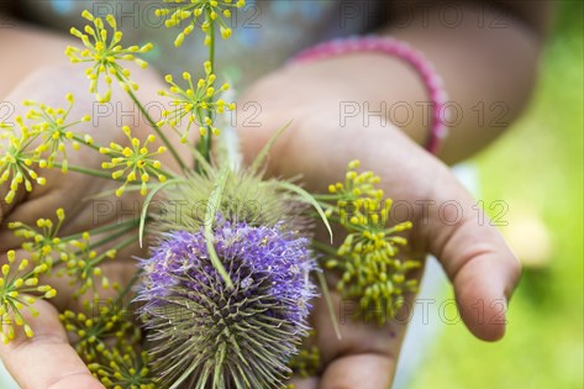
Q1. Report the depth value at the pink beaded bracelet at [400, 53].
A) 360 mm
B) 188 mm
C) 1316 mm
D) 688 mm
A1. A

Q2. Depth estimate for the surface at [54, 250], please.
A) 68 mm
B) 277 mm
C) 137 mm
A2. B

Q3. How far apart, point to point, are the pink beaded bracelet at [400, 53] and the surface at [401, 292]?
A) 23 mm
B) 11 mm
C) 46 mm
D) 93 mm
A3. D

Q4. the camera and the surface at [401, 292] less than 100 mm apart?
A) Yes
B) No
A4. B

Q5. Does the gap between the lens and the surface at [483, 250] exceed 100 mm?
A) No
B) Yes
A5. B

Q6. How far is the surface at [54, 250] away from the surface at [145, 16]?
A) 98 mm
B) 207 mm
A6. A

Q7. What's the depth of the surface at [145, 16] in this frame?
A) 3530 mm
B) 347 mm
C) 752 mm
D) 1629 mm
A7. B

